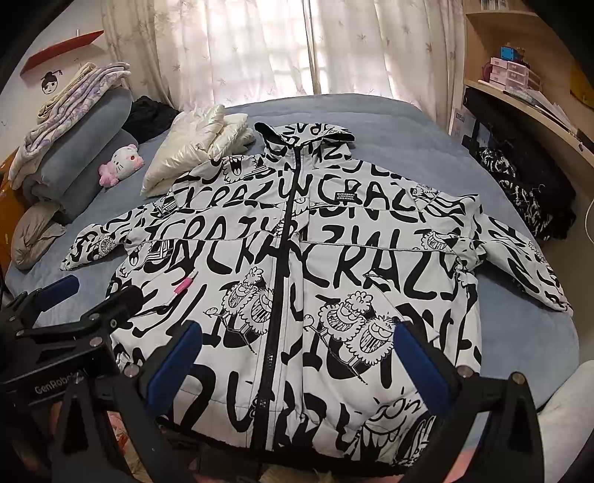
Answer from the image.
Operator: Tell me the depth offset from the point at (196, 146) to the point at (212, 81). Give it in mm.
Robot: Relative to the point at (196, 146), the point at (212, 81) is further back by 580mm.
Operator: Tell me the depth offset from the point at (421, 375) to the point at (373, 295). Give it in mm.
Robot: Relative to the point at (421, 375), the point at (373, 295) is further back by 189mm.
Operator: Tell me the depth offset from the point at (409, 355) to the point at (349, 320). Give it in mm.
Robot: Relative to the point at (409, 355), the point at (349, 320) is further back by 158mm.
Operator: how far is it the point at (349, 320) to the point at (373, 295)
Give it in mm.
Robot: The Euclidean distance from the point at (349, 320) to the point at (373, 295) measures 46mm.
